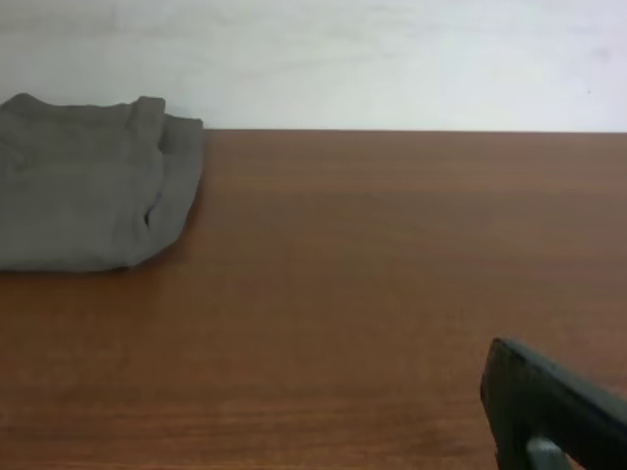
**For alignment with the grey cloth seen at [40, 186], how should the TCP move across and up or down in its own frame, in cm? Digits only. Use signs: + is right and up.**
(-17.9, -12.9)

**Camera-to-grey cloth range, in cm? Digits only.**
45.8

